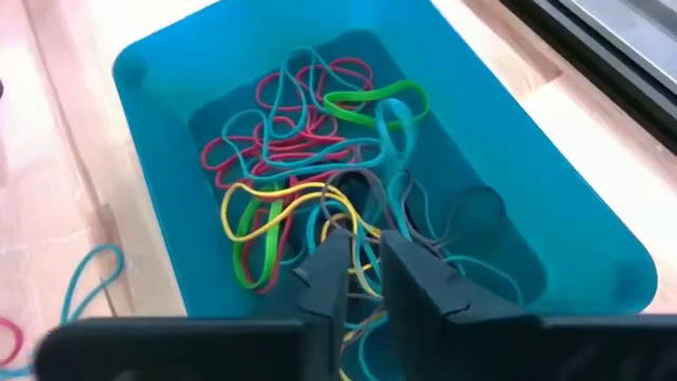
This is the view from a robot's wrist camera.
Looking at point (x=615, y=50) and point (x=54, y=196), what sits nearer the lens is point (x=615, y=50).
Point (x=112, y=345) sits 1.3 inches from the camera.
Point (x=496, y=250) lies at roughly 8.2 inches from the camera.
Point (x=632, y=132) is more remote from the camera than point (x=374, y=247) by 1.2 inches.
The 3D distance between point (x=112, y=345) and point (x=496, y=250) comes to 8.4 inches.
Point (x=421, y=105) is at a depth of 9.6 inches.
Point (x=421, y=105) and point (x=54, y=196) are 11.4 inches apart.
